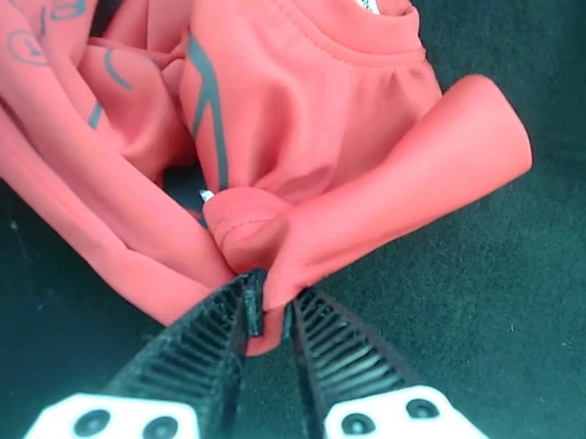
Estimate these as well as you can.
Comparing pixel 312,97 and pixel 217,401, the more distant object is pixel 312,97.
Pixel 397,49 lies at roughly one hundred fifty-seven millimetres from the camera.
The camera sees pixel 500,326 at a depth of one hundred eighty millimetres.
